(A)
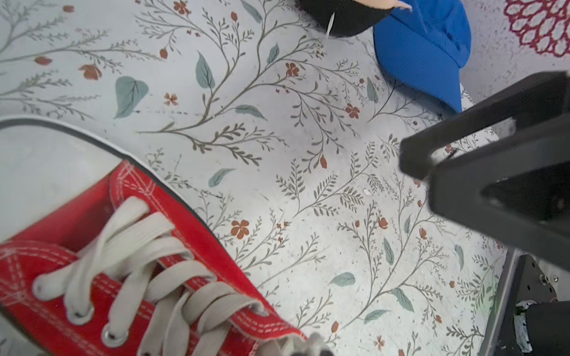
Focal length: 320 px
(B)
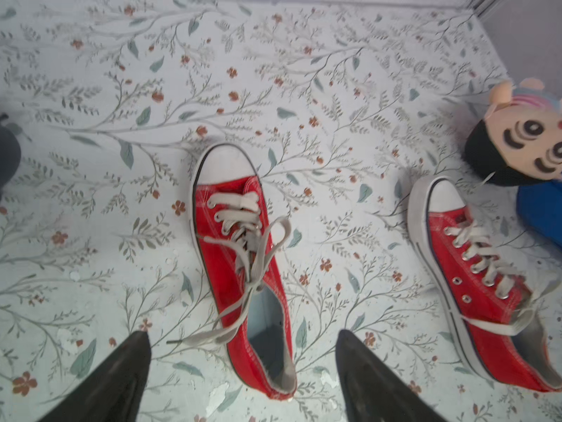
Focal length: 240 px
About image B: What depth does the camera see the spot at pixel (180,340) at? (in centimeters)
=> 23.1 cm
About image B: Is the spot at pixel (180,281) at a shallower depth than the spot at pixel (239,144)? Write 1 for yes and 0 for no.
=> 1
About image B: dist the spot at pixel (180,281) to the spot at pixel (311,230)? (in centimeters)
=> 16.9 cm
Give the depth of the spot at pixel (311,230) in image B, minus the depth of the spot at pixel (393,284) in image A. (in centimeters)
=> 4.6 cm
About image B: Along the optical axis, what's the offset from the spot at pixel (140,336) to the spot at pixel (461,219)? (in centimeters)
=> 26.2 cm
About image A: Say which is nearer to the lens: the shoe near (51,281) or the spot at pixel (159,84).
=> the shoe near (51,281)
